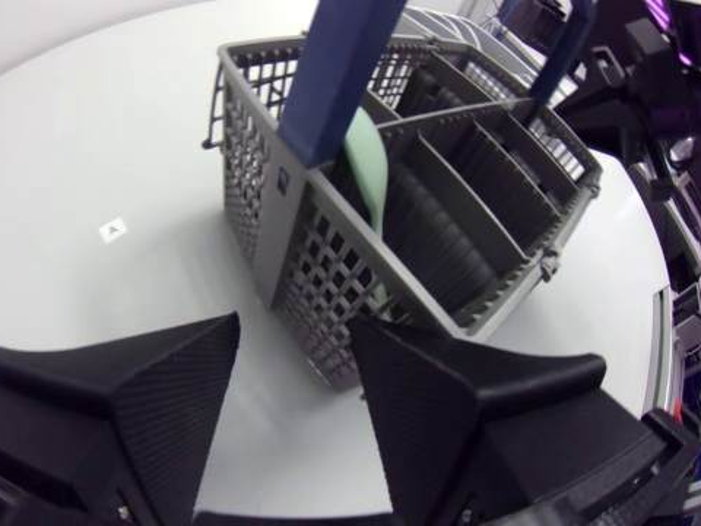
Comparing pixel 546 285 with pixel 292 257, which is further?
pixel 546 285

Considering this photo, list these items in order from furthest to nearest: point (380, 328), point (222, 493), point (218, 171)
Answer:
point (218, 171) > point (222, 493) > point (380, 328)

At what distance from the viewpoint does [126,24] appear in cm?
30.1

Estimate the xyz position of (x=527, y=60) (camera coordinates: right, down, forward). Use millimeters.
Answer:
(696, -712, 931)

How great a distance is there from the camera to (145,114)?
229mm

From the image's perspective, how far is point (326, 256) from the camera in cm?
12.0

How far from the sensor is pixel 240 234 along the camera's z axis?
0.627 ft

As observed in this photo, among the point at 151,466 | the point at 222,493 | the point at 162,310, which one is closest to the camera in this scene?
the point at 151,466

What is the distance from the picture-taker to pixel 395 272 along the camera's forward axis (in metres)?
0.09

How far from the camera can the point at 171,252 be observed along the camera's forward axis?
0.18 metres

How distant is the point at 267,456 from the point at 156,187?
0.19m

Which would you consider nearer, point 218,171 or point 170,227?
point 170,227

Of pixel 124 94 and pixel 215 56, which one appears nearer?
pixel 124 94

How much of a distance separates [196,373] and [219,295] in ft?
0.38

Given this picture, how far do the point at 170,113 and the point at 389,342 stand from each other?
0.907 feet

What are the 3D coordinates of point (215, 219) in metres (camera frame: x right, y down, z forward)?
(-0.089, -0.028, 0.205)

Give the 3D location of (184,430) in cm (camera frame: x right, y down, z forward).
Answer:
(-3.8, 4.2, 6.6)

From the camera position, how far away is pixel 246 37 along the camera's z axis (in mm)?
341

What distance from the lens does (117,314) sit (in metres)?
0.15

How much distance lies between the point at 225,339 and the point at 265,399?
85 millimetres

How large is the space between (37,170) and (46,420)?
26.6 centimetres

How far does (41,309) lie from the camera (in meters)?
0.13

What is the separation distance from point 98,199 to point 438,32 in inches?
22.09
